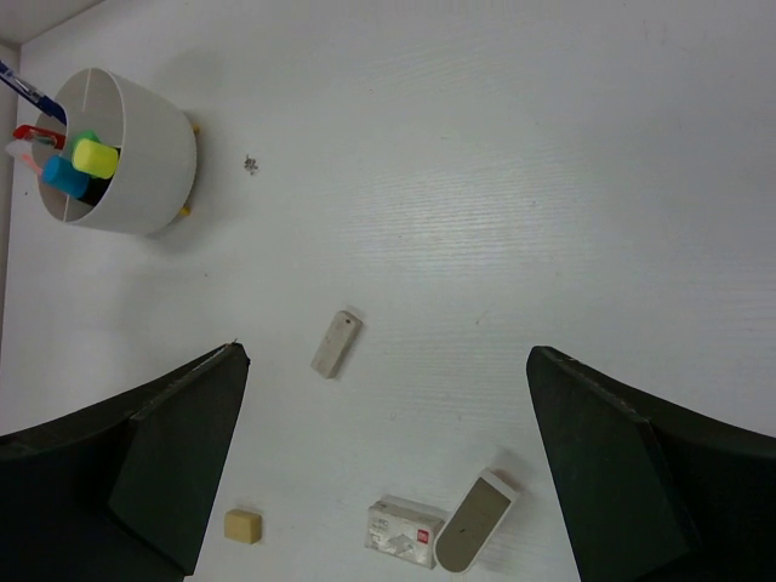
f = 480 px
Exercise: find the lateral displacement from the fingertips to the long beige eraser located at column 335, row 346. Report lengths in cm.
4.0 centimetres left
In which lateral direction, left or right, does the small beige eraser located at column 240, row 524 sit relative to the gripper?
left
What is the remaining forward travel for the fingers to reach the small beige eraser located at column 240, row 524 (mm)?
roughly 33 millimetres
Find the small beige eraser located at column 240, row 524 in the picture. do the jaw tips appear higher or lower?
higher
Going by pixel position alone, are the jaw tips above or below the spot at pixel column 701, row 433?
above
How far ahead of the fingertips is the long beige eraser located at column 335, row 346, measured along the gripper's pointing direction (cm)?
roughly 13.3 centimetres
